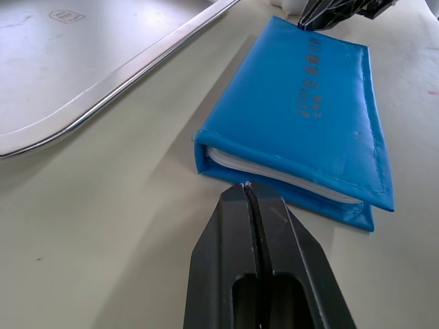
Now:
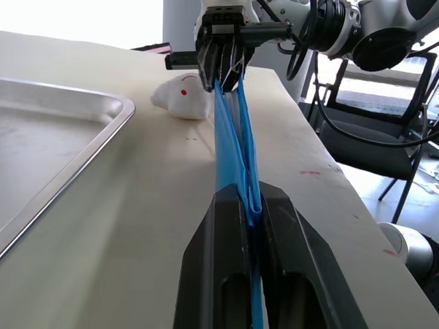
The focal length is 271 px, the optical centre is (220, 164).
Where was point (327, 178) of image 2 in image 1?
out of view
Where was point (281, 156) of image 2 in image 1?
[404, 73]
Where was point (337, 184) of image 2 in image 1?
out of view
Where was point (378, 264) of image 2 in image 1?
out of view
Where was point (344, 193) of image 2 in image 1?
out of view
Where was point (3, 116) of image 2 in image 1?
out of view
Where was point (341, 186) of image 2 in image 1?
out of view
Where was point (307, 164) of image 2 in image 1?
[436, 87]
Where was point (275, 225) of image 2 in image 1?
on the gripper
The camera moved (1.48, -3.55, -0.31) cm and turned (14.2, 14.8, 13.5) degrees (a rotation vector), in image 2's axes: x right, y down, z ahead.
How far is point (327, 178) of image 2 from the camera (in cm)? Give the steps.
In image 1: out of view, so can't triangulate
Depth by eye ≈ 25.5 cm
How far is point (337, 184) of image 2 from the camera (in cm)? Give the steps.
In image 1: out of view, so can't triangulate
Depth by eye ≈ 24.7 cm
